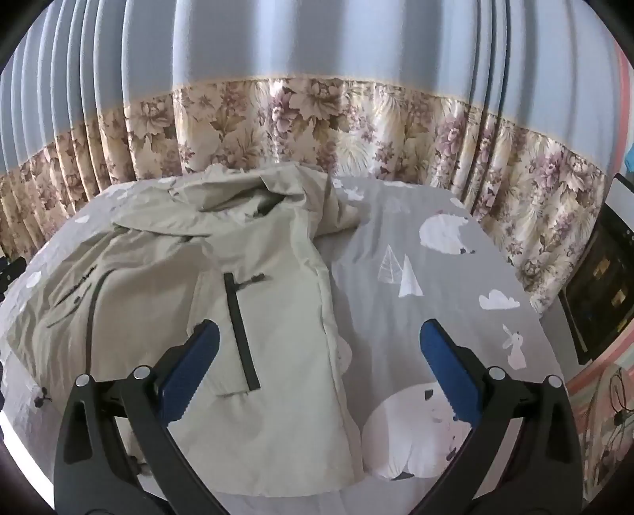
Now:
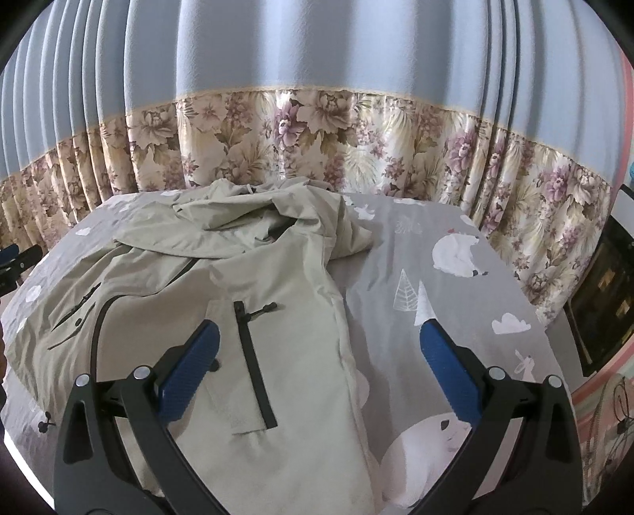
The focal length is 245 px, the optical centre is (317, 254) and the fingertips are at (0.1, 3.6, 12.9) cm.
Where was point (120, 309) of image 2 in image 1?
[117, 278]
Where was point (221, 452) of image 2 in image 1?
[203, 413]
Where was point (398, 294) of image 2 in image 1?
[383, 267]
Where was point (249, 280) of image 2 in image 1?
[238, 253]
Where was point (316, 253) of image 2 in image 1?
[302, 227]
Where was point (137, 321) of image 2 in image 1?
[132, 291]
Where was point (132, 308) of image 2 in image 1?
[128, 277]
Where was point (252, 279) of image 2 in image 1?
[241, 252]
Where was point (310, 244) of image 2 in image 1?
[297, 219]
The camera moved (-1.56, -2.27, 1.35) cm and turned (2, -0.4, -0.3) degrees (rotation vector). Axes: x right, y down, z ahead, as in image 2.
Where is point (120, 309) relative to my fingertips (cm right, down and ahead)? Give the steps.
Match in image 1: (117, 278)
Lens distortion: too large to triangulate
Depth by eye ~ 18.4 cm
Right of the camera ~ -20.0 cm
Down from the camera ~ 5.6 cm
Offset = (right, down, depth) - fingertips = (-20.0, 5.6, 18.4) - (0.1, 3.6, 12.9) = (-20.1, 2.0, 5.5) cm
Would closing now pinch that exact spot? no
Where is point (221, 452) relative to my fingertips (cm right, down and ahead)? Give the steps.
Match in image 1: (203, 413)
Lens distortion: too large to triangulate
Depth by eye ~ 13.5 cm
Right of the camera ~ -7.6 cm
Down from the camera ~ 15.7 cm
Offset = (right, down, depth) - fingertips = (-7.6, 15.7, 13.5) - (0.1, 3.6, 12.9) = (-7.7, 12.1, 0.6) cm
Would closing now pinch that exact spot? no
